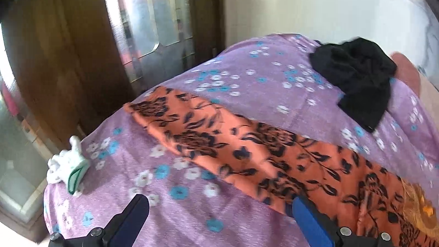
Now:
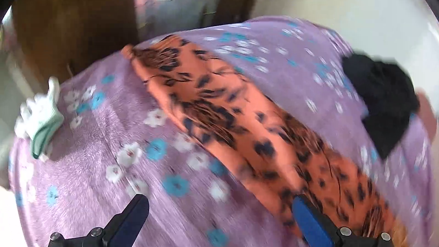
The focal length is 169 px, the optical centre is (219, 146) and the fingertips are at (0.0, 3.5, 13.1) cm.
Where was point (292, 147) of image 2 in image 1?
[265, 146]
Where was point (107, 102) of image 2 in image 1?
[121, 147]
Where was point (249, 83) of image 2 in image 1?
[221, 108]
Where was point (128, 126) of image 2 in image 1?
[139, 160]
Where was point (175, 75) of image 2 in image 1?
[166, 118]
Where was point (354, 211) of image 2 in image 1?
[342, 184]
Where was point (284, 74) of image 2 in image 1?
[254, 91]
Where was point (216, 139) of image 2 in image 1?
[201, 154]
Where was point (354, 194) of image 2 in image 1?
[339, 169]
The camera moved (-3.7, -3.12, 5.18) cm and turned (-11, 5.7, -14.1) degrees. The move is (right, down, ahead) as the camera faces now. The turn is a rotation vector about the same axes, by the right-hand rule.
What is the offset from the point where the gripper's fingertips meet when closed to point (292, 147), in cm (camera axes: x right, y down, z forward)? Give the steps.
In image 1: (265, 146)
Lens distortion: too large to triangulate
Depth ≈ 16.6 cm
Right of the camera ≈ 7.6 cm
Down from the camera ≈ 0.0 cm
From the fingertips = (right, down, depth) − fingertips = (7.6, 0.0, 16.6) − (0.0, 3.5, 13.1) = (7.6, -3.5, 3.5) cm
If I closed now, would that point be between the fingertips? no
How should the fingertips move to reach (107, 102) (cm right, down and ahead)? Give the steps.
In image 1: (121, 147)
Lens distortion: too large to triangulate
Depth ≈ 15.7 cm
Right of the camera ≈ -12.8 cm
Down from the camera ≈ -5.0 cm
From the fingertips = (right, down, depth) − fingertips = (-12.8, -5.0, 15.7) − (0.0, 3.5, 13.1) = (-12.8, -8.5, 2.6) cm
If I closed now, would that point be between the fingertips? no
